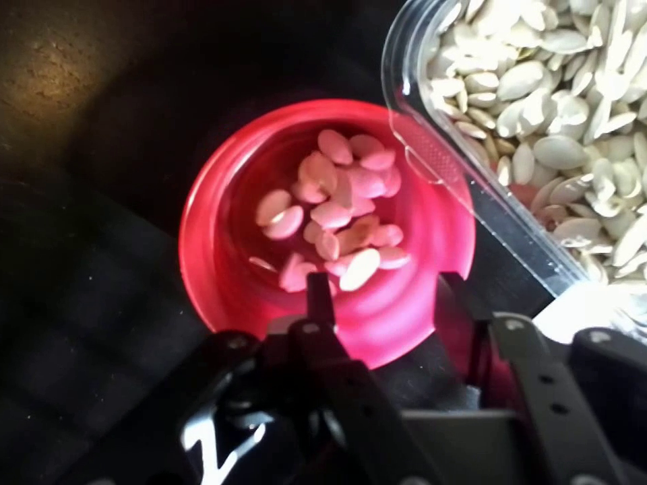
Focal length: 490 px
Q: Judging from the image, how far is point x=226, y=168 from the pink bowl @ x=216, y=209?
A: 0.030m
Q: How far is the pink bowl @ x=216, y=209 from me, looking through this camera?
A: 0.227m
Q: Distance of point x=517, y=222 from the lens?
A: 0.192m
